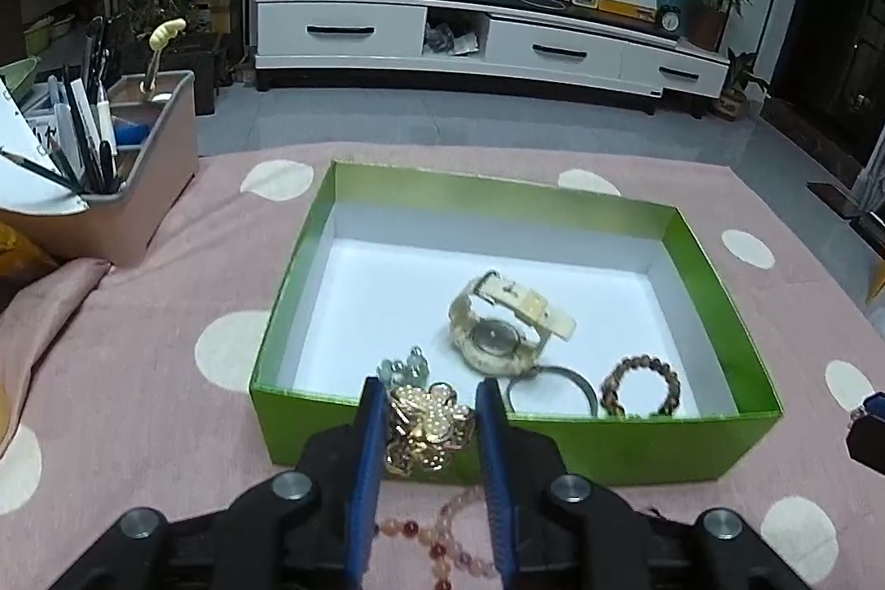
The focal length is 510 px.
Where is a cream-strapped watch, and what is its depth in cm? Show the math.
Location: (494, 349)
Edge pixels: (459, 294), (539, 356)
Apparent size = √((539 − 459)² + (356 − 294)²) = 101 px
Physical size ≈ 6.6 cm
Depth = focal length × physical size ÷ apparent size = 510 × 6.6 ÷ 101 = 33.3 cm
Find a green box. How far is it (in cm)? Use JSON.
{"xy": [380, 256], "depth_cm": 39.7}
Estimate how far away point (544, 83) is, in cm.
193.5
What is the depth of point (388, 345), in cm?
32.8
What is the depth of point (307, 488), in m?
0.079
